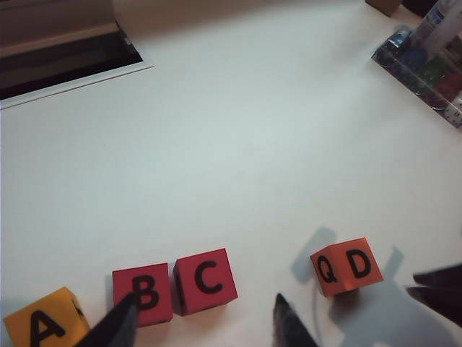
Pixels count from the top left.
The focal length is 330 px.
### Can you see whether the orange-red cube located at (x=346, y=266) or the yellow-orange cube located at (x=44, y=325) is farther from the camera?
The orange-red cube

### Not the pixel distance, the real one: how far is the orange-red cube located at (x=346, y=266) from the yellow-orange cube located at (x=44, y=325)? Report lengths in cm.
29.7 cm

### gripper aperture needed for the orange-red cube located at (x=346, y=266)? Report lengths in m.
0.071 m

